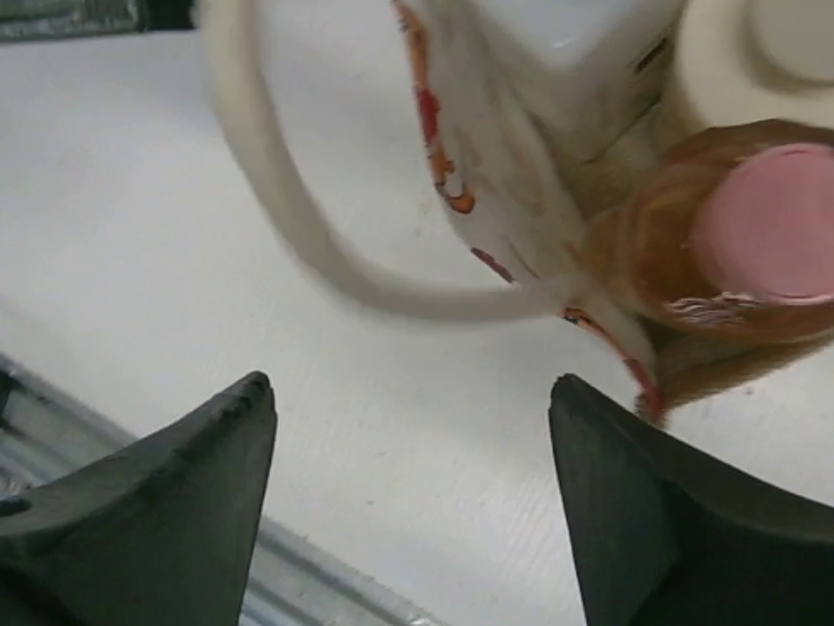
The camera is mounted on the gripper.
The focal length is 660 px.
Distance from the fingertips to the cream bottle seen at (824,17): 0.138 metres.
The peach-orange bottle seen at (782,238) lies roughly 0.081 metres from the fingertips.
